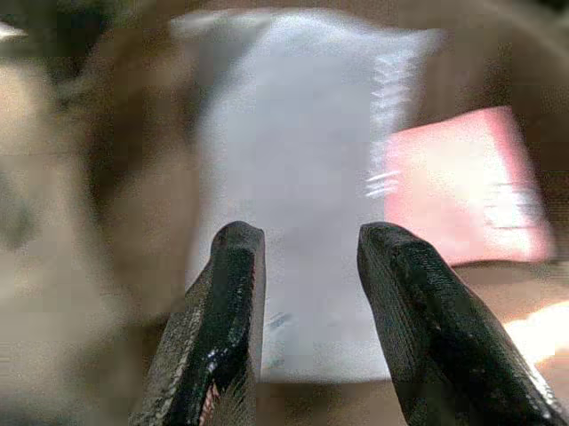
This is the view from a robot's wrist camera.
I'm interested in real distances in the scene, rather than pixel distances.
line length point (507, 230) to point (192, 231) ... 430 millimeters
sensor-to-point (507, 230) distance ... 505 millimeters
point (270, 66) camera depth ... 483 millimeters
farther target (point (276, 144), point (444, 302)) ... point (276, 144)
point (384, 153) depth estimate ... 493 millimeters
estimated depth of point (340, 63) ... 494 millimeters
